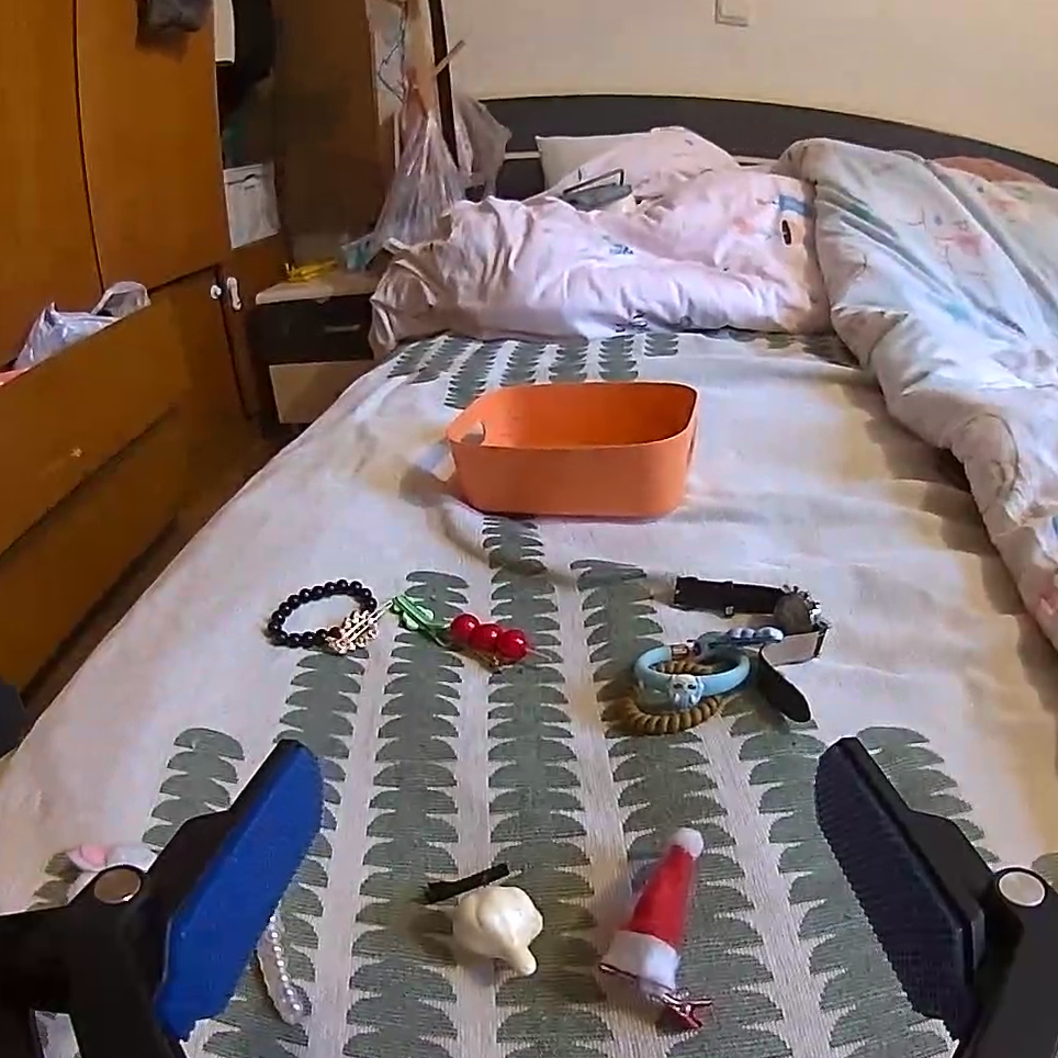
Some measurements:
If this photo were converted to a disparity image with closer points shown lighter, which would be lighter, the small red-and-white Santa-hat clip located at (655, 919) or the black-strapped wristwatch?
The small red-and-white Santa-hat clip.

Which side of the black-strapped wristwatch would you tap to send it toward the middle of the picture, right or left?
Right.

Which border of the image, right or left, is nearer to the gold charm?
Left.

Imagine walking toward the camera from a point far beyond both objects along its line of sight. Which would you reach second, the black-strapped wristwatch or the small red-and-white Santa-hat clip located at (655, 919)?
The small red-and-white Santa-hat clip.

For the slowest grab of the gold charm, should the gripper parked at the left or right edge of the picture be used?
Right.

Camera's view: is leftward or rightward the way to push the black-strapped wristwatch so it ends up touching the cream shell-shaped hair clip located at (497, 923)?
Leftward.

